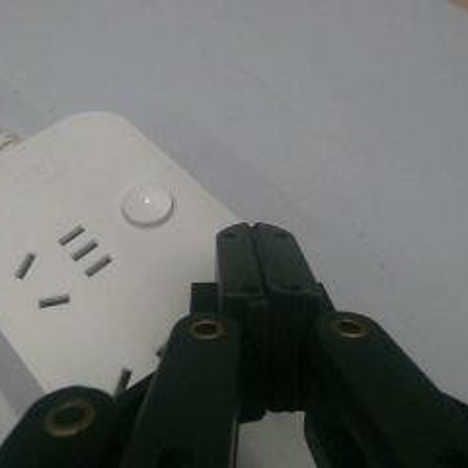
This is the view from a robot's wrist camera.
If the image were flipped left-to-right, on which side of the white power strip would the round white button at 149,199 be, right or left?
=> left
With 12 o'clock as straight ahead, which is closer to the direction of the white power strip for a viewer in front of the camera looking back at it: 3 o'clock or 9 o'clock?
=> 3 o'clock
